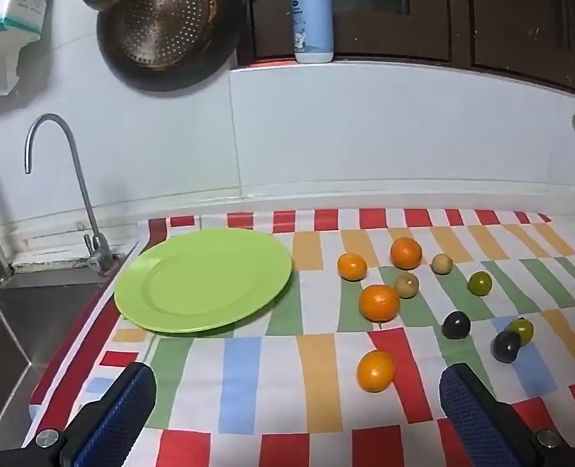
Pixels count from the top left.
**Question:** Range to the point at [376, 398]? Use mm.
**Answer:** That's 248 millimeters.

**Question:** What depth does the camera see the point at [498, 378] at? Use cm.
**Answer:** The camera is 24.3 centimeters from the point at [498, 378].

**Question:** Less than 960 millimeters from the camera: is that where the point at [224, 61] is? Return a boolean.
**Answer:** true

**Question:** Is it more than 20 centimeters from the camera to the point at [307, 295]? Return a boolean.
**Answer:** true

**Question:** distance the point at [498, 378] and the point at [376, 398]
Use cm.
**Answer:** Approximately 11.6 centimeters.

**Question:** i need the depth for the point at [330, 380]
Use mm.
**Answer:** The point at [330, 380] sits about 269 millimeters away.

